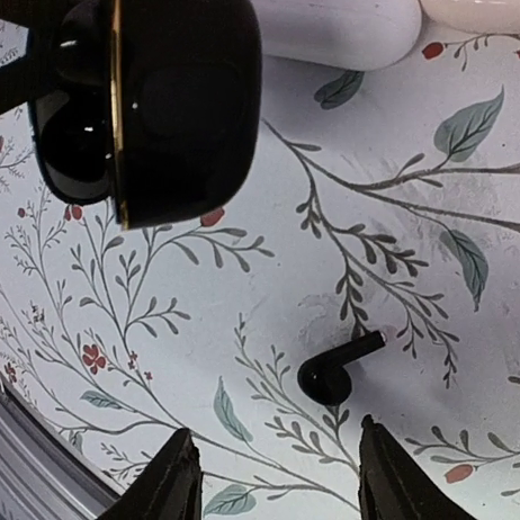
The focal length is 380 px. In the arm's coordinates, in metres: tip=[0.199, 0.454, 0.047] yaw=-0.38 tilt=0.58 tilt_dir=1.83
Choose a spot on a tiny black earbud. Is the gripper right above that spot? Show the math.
Tiny black earbud: pixel (323, 379)
Where the gripper would land: (309, 405)
Error right in the image ≈ 0.005 m
Error up in the image ≈ 0.009 m
Image right, in the arm's axes = (cos(yaw), sin(yaw)) = (cos(-0.38), sin(-0.38)) = (0.929, -0.371)
Image up, in the arm's axes = (-sin(yaw), cos(yaw)) = (0.371, 0.929)
Move = error right * image right + error up * image up = 0.005 * (0.929, -0.371) + 0.009 * (0.371, 0.929) = (0.008, 0.007) m
Target = tip + move = (0.199, 0.454) + (0.008, 0.007) = (0.207, 0.461) m
Length of the move = sqrt(0.008^2 + 0.007^2) = 0.011 m
Lined up (within 0.02 m)? 0.011 < 0.02, so yes
